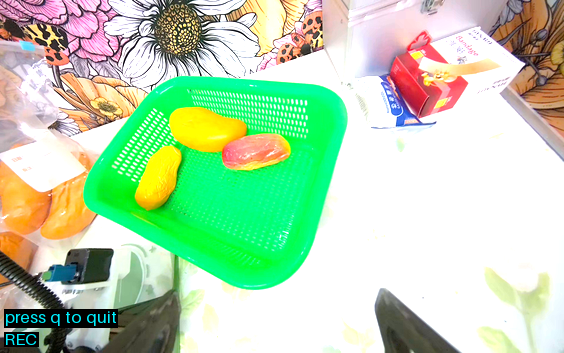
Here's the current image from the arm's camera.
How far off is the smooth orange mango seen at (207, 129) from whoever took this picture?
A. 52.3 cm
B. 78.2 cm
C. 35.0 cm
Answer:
C
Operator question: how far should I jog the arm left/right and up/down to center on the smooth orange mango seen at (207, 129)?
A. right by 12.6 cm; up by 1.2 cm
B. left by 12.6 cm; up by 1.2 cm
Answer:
B
